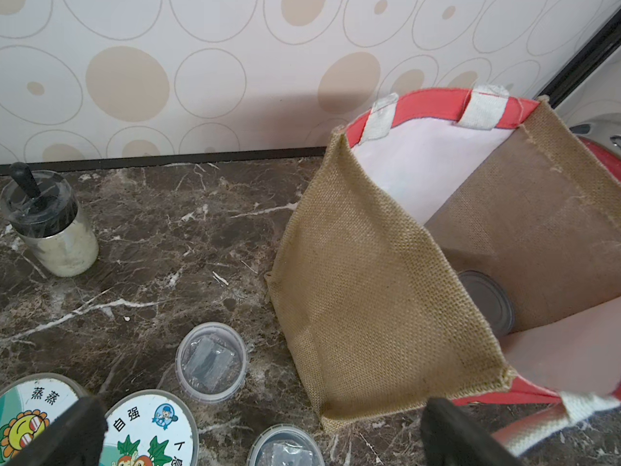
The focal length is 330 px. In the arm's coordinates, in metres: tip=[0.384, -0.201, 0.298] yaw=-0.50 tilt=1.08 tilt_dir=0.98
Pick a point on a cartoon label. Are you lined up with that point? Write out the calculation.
Cartoon label: at (28, 408)
Where the gripper would land if lowered vertically: (215, 455)
Error right in the picture ≈ -0.151 m
Error up in the picture ≈ 0.026 m
Picture right, in the arm's axes = (cos(yaw), sin(yaw)) = (cos(-0.50), sin(-0.50)) = (0.878, -0.479)
Picture up, in the arm's axes = (-sin(yaw), cos(yaw)) = (0.479, 0.878)
Move = error right × picture right + error up × picture up = -0.151 × (0.878, -0.479) + 0.026 × (0.479, 0.878) = (-0.120, 0.095) m
New position = tip + move = (0.384, -0.201) + (-0.120, 0.095) = (0.264, -0.106) m
Distance to move = √((-0.120)² + 0.095²) = 0.153 m
Lined up (within 0.02 m)? 0.153 ≥ 0.02, so no
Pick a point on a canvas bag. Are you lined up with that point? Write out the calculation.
Canvas bag: at (456, 181)
Where the gripper would land if lowered vertically: (215, 455)
Error right in the picture ≈ 0.266 m
Error up in the picture ≈ 0.260 m
Picture right, in the arm's axes = (cos(yaw), sin(yaw)) = (cos(-0.50), sin(-0.50)) = (0.878, -0.479)
Picture up, in the arm's axes = (-sin(yaw), cos(yaw)) = (0.479, 0.878)
Move = error right × picture right + error up × picture up = 0.266 × (0.878, -0.479) + 0.260 × (0.479, 0.878) = (0.358, 0.101) m
New position = tip + move = (0.384, -0.201) + (0.358, 0.101) = (0.742, -0.100) m
Distance to move = √(0.358² + 0.101²) = 0.372 m
Lined up (within 0.02 m)? 0.372 ≥ 0.02, so no
